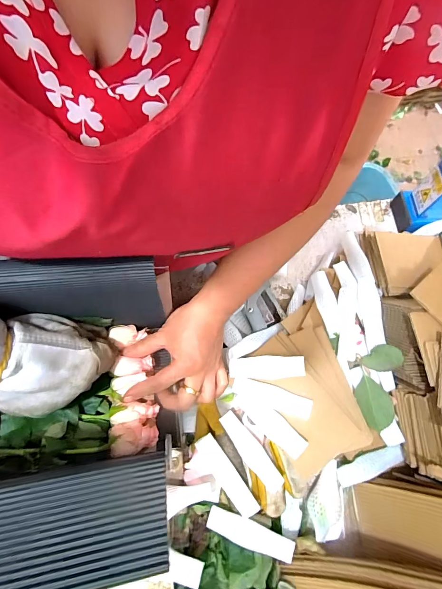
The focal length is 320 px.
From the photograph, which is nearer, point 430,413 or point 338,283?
point 430,413

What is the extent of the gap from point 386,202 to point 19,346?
55.5 cm

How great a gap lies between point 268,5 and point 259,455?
1.199 ft

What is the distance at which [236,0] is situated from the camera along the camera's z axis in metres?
0.128

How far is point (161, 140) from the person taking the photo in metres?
0.147

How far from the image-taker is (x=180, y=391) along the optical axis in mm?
344

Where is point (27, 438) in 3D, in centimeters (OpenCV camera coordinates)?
(-19.7, 14.7, 32.2)

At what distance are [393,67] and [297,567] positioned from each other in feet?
1.403

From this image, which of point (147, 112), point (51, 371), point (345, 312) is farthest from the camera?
point (345, 312)

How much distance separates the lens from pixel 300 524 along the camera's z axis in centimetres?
34.8

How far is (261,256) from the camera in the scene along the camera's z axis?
0.327 m

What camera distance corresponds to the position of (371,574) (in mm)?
282

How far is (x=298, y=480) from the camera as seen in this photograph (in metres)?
0.354

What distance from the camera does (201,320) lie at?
1.140 feet

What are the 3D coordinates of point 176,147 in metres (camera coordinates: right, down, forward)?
(-0.022, -0.071, 0.152)

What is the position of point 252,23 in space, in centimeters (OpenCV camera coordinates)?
(1.4, -11.6, 13.5)

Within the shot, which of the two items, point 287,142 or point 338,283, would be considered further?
point 338,283

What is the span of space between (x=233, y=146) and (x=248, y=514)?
1.153 ft

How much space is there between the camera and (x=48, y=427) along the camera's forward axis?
0.327m

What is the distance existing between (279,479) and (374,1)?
38.2 centimetres

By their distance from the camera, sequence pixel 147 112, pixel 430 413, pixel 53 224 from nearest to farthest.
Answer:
pixel 147 112 → pixel 53 224 → pixel 430 413

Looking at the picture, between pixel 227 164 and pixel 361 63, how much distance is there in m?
0.087

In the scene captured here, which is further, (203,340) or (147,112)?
(203,340)
